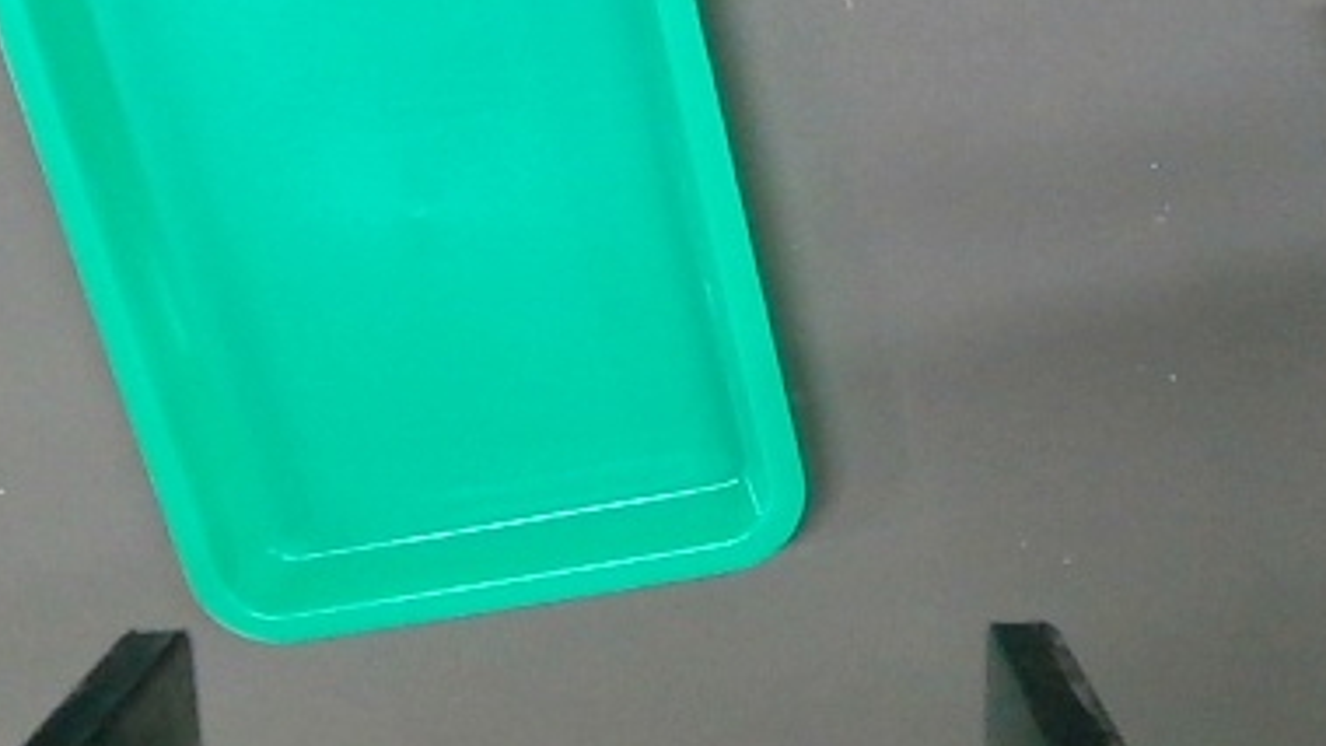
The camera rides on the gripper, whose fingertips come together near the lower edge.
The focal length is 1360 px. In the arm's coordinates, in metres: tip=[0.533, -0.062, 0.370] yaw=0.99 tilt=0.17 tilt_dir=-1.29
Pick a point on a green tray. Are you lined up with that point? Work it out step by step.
Green tray: at (348, 33)
Going straight down, the gripper lands at: (759, 158)
Offset right in the image ≈ -0.161 m
Offset up in the image ≈ 0.052 m
Image right, in the arm's axes = (cos(yaw), sin(yaw)) = (cos(0.99), sin(0.99)) = (0.549, 0.836)
Image up, in the arm's axes = (-sin(yaw), cos(yaw)) = (-0.836, 0.549)
Move = offset right · image right + offset up · image up = -0.161 · (0.549, 0.836) + 0.052 · (-0.836, 0.549) = (-0.132, -0.106) m
Goal = tip + move = (0.533, -0.062) + (-0.132, -0.106) = (0.401, -0.168) m
Distance to move = √((-0.132)² + (-0.106)²) = 0.169 m
Lined up (within 0.02 m)? 0.169 ≥ 0.02, so no
